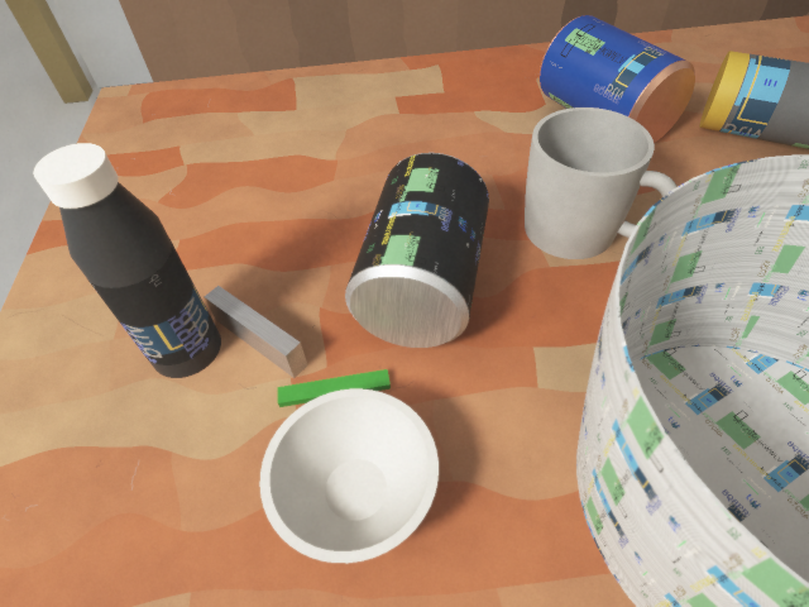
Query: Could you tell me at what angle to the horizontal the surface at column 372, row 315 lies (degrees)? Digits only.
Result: 90
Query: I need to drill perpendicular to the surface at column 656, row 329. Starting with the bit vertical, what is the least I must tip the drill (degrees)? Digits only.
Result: 83
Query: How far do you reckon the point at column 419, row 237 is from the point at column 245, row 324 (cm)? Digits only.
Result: 12.0
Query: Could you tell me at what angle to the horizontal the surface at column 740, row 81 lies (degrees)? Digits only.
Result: 45
